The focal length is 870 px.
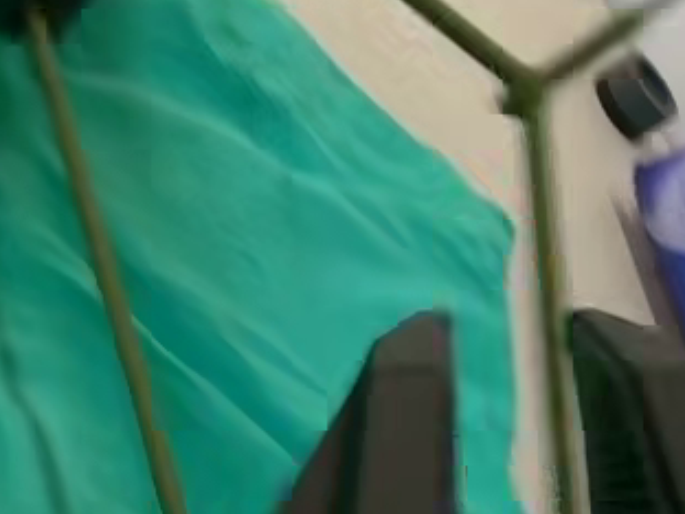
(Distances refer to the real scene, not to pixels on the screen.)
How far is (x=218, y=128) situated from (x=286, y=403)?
0.335 feet

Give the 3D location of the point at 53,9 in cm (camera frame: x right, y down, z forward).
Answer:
(-7.3, -6.3, 22.8)

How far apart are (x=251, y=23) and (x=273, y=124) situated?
0.049m

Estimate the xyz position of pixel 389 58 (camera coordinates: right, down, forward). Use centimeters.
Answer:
(2.4, -10.0, 43.4)

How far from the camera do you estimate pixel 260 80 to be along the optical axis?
33.5 centimetres

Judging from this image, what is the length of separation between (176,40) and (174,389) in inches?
5.27

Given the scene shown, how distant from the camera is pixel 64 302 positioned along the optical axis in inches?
8.92

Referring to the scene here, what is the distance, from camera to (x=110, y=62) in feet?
0.928

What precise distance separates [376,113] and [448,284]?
8.8cm

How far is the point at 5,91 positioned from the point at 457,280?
205mm

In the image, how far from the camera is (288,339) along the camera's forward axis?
0.281 m

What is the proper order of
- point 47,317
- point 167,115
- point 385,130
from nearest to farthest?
1. point 47,317
2. point 167,115
3. point 385,130

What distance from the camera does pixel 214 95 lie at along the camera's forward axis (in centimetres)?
31.2

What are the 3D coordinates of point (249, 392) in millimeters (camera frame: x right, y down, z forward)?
(-27, 39, 255)

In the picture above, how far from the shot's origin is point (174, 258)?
0.867 feet

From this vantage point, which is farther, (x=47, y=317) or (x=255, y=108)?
(x=255, y=108)

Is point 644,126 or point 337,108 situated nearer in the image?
point 337,108

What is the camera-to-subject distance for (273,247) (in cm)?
29.9

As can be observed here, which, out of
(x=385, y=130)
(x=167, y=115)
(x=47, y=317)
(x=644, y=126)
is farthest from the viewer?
(x=644, y=126)

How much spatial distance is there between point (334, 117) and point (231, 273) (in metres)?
0.115

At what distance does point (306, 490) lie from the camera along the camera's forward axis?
0.233ft

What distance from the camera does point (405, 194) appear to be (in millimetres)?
382
